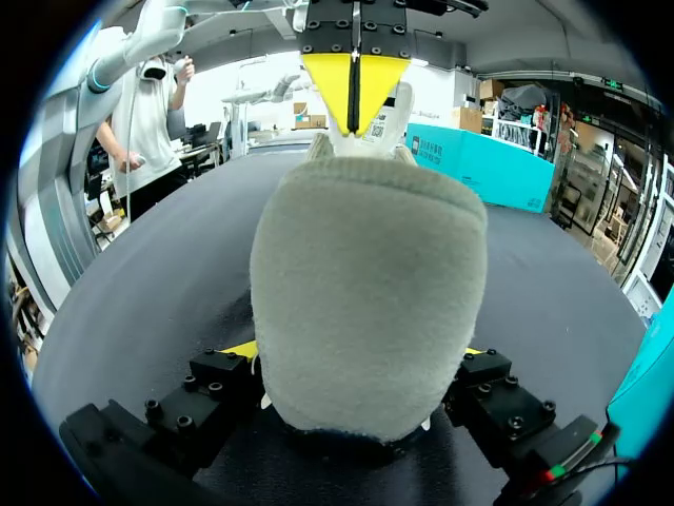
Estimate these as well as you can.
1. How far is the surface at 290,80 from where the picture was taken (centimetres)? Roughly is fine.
I'd say 109 centimetres.
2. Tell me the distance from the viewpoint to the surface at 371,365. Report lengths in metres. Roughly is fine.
Depth: 0.05 metres.
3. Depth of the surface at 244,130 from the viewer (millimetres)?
Approximately 1701 millimetres.
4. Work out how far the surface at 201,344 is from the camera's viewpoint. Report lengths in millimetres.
Roughly 121 millimetres.
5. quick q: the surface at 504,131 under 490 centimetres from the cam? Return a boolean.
True
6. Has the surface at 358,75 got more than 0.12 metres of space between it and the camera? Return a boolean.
False
